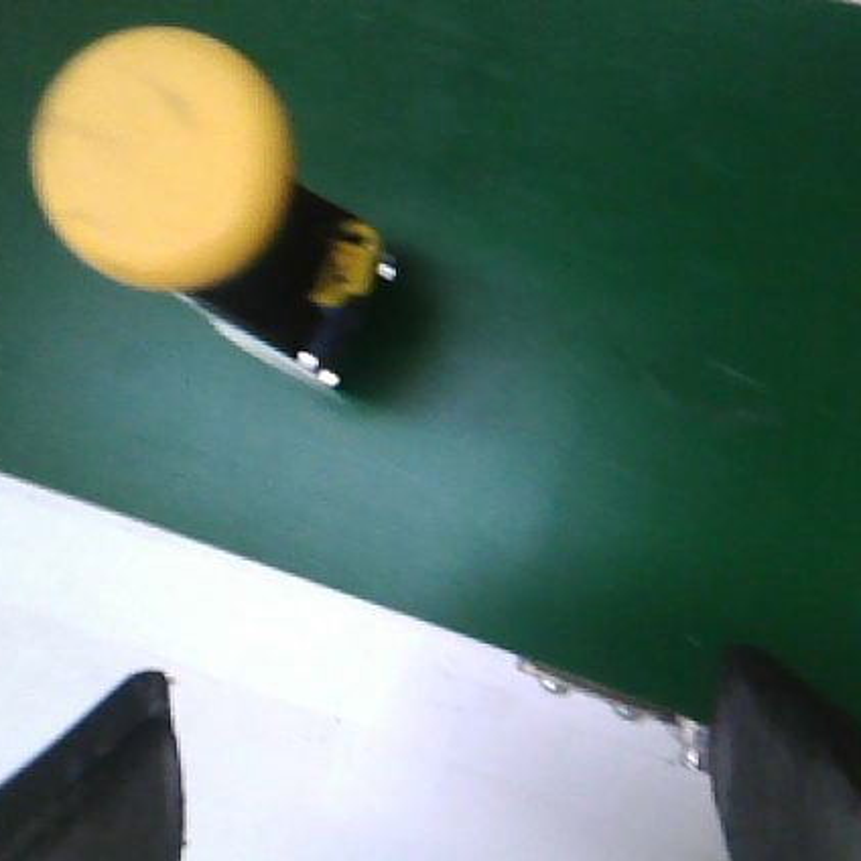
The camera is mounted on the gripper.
the yellow button at x=163, y=157 lateral position vs fingertips	Left: 1.5 inches
the yellow button at x=163, y=157 depth (from camera)	4.9 inches
Own-frame vertical end effector shift toward the yellow button at x=163, y=157	Up
